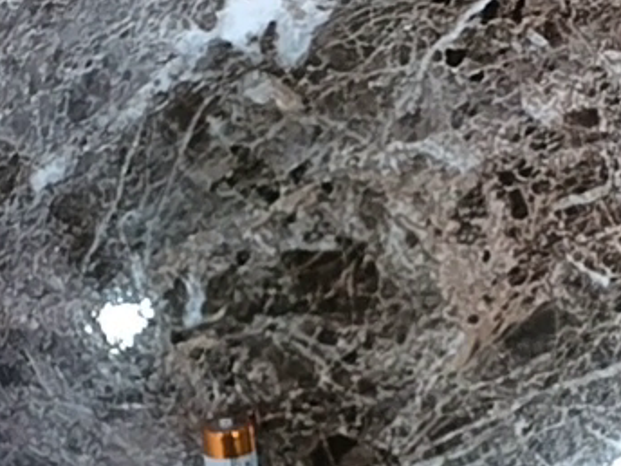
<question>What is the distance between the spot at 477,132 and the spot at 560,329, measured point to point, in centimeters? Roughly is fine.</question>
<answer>About 4 cm apart.</answer>
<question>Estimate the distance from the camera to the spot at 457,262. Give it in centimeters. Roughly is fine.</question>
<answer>12 cm.</answer>
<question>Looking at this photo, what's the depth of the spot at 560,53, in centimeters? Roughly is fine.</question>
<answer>12 cm.</answer>
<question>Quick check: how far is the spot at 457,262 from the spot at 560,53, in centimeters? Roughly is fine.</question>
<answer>About 5 cm.</answer>
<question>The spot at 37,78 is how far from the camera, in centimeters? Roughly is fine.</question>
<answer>About 12 cm.</answer>
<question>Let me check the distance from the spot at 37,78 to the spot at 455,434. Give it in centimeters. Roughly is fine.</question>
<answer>That's roughly 11 cm.</answer>
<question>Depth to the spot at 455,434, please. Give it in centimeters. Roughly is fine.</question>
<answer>Maybe 12 cm.</answer>
